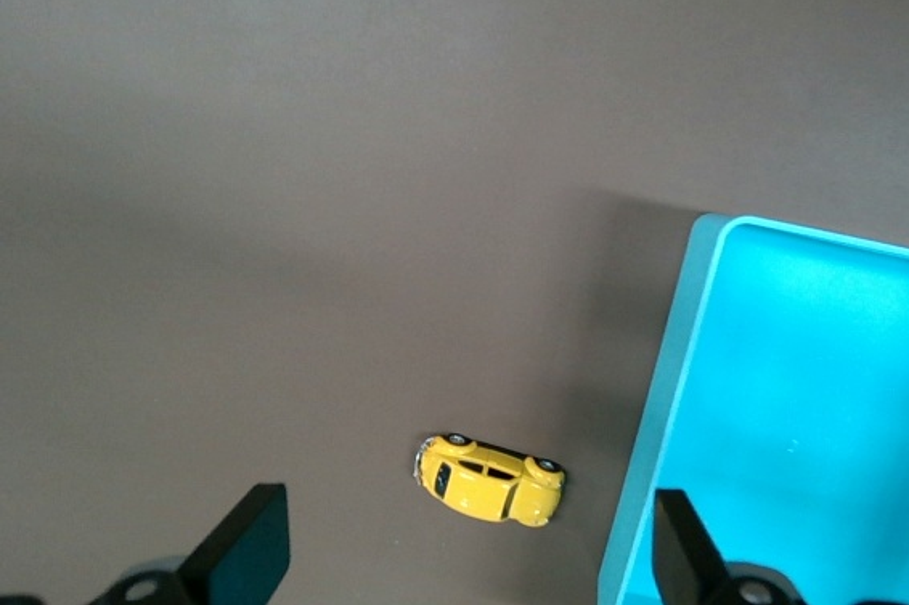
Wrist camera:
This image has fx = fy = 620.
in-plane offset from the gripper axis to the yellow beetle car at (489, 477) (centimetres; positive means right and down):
-0.7, 11.3
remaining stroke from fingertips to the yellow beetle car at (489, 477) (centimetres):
26.2
